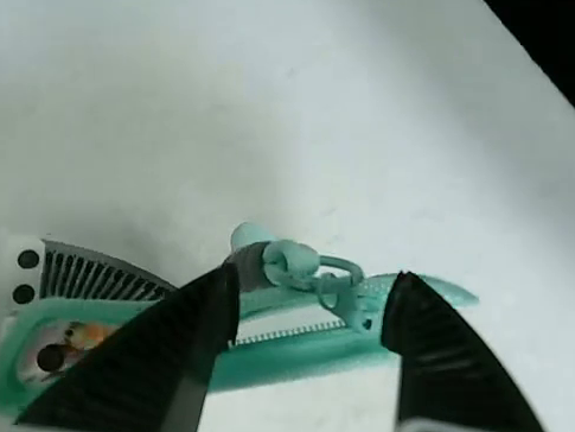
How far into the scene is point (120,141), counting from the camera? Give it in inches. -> It's roughly 13.5 in from the lens.
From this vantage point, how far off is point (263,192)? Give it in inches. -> It's about 14.2 in away.
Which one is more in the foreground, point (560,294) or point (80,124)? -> point (80,124)
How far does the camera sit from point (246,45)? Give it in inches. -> About 15.1 in.
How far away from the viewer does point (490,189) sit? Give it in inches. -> Approximately 16.2 in.
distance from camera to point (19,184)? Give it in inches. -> Maybe 12.6 in.
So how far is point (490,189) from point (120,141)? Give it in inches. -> About 10.7 in, straight-line.
